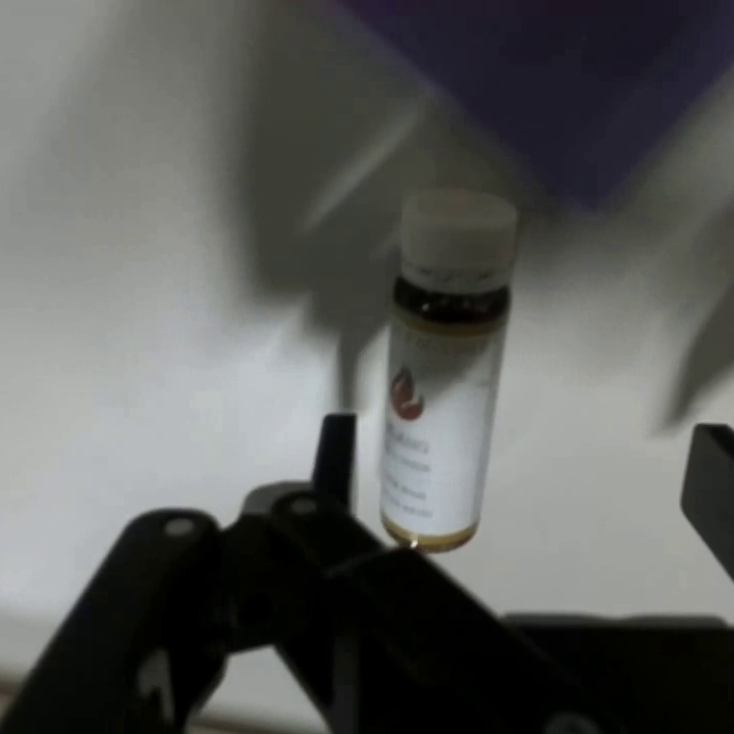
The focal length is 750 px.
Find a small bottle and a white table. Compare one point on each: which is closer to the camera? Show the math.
Small bottle: pixel (440, 438), depth ≈ 15.8 cm
White table: pixel (39, 409), depth ≈ 17.9 cm
Comparison: 15.8 < 17.9
Closer to the camera: small bottle
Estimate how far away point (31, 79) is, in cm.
14.1
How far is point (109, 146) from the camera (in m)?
0.15
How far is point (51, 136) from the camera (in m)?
0.15
